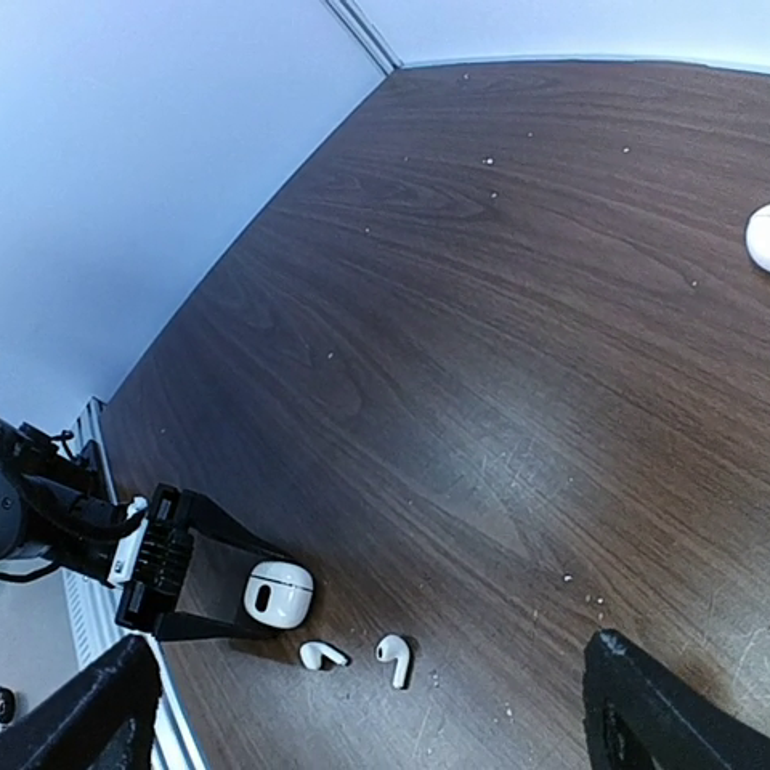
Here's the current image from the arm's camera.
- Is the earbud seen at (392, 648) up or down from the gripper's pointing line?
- Down.
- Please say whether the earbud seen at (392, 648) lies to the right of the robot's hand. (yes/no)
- Yes.
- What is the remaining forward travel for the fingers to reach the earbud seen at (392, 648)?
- 137 mm.
